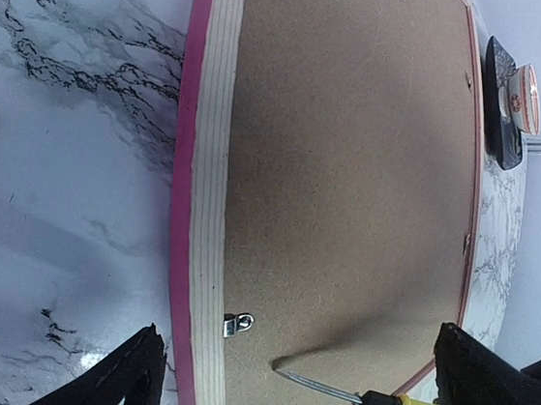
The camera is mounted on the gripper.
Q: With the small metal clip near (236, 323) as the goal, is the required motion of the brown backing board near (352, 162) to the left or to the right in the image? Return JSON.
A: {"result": "left"}
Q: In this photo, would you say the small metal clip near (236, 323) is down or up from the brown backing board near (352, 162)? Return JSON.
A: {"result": "down"}
